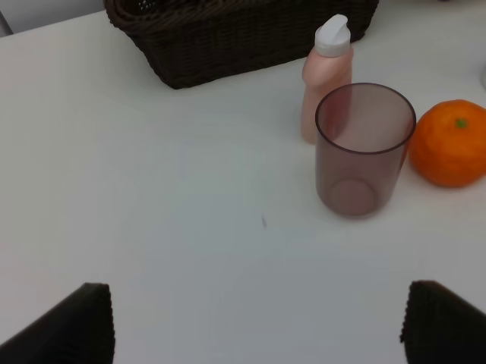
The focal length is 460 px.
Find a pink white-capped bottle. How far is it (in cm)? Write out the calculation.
Location: (326, 72)
Edges: (302, 78), (351, 81)
Apparent size = √((351 - 302)² + (81 - 78)²) = 49 px
Physical size ≈ 4.4 cm
Depth = focal length × physical size / apparent size = 460 × 4.4 / 49 = 41.3 cm
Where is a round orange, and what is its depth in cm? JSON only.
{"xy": [449, 142], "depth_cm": 38.3}
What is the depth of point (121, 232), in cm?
40.6
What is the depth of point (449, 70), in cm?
49.7
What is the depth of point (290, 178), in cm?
42.9
